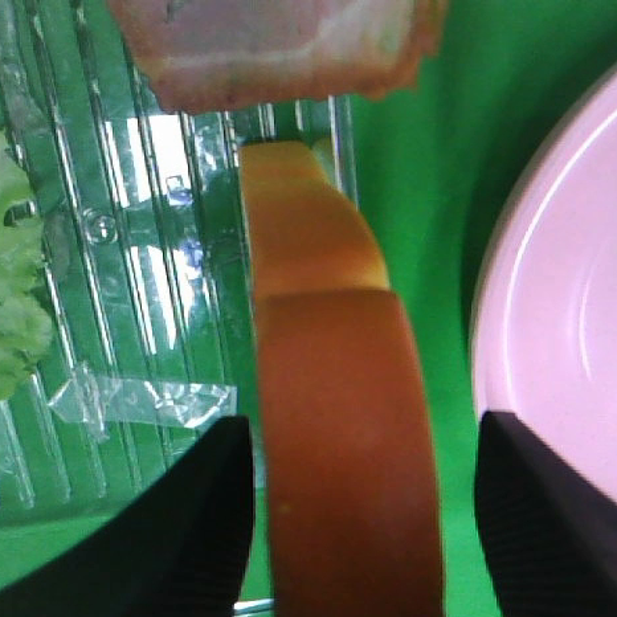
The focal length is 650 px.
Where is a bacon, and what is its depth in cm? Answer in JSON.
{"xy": [209, 53], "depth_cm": 16.8}
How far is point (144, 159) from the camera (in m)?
0.180
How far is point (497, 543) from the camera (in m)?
0.107
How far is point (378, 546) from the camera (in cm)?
6.8
